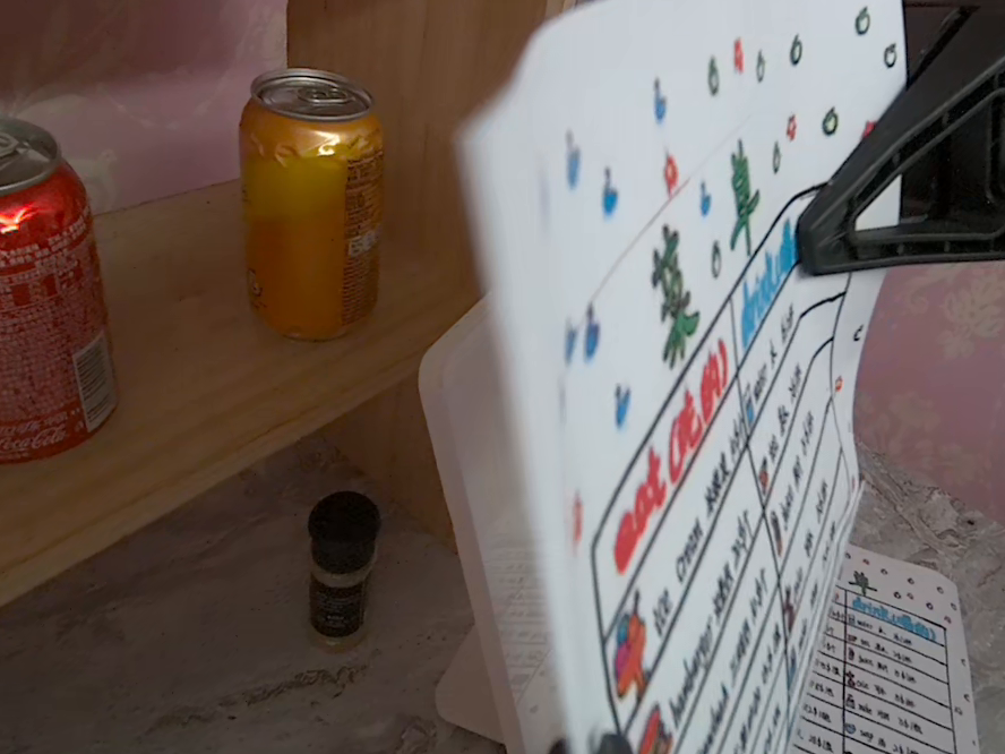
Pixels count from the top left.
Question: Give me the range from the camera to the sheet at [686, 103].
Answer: 0.13 m

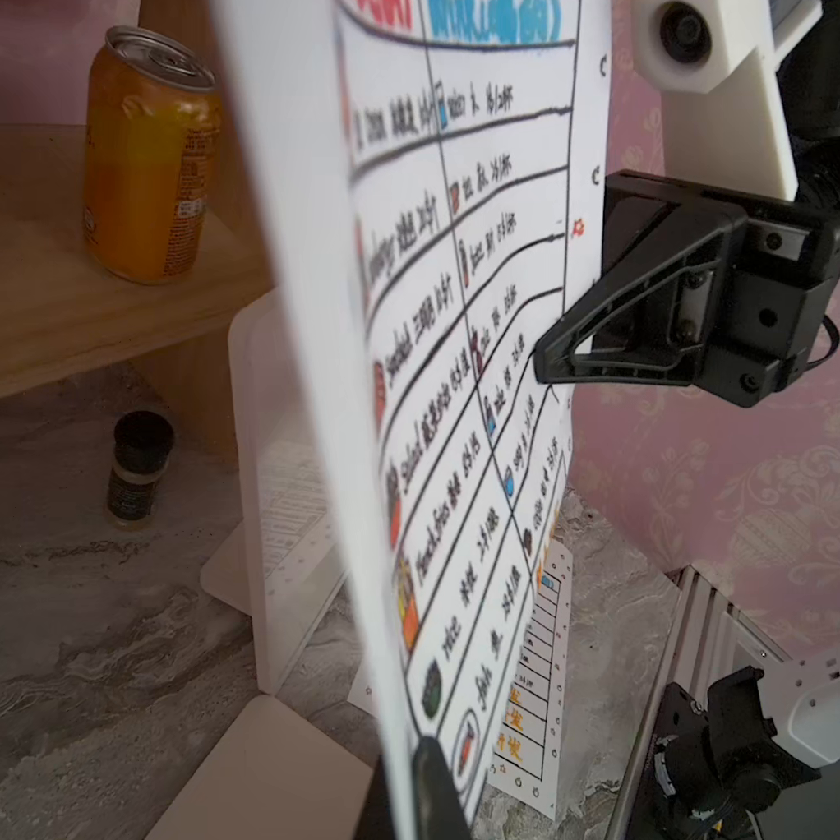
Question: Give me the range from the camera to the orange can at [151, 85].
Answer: 0.27 m

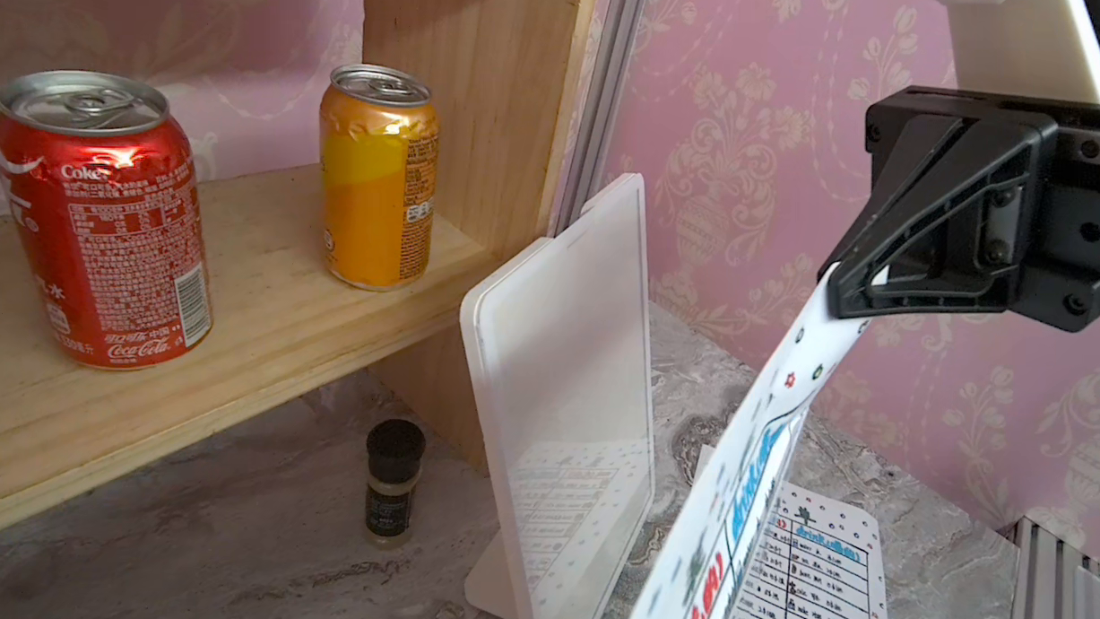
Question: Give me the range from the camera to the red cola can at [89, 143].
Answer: 0.23 m

